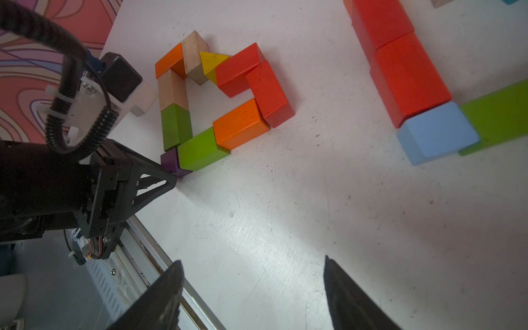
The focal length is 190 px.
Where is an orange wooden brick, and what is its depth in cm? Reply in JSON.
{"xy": [239, 126], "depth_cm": 21.1}
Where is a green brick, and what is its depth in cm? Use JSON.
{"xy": [198, 153], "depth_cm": 23.3}
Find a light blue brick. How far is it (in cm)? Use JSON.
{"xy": [439, 132], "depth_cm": 12.9}
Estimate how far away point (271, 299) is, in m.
0.19
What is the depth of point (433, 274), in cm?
14.1
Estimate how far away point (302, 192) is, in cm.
19.4
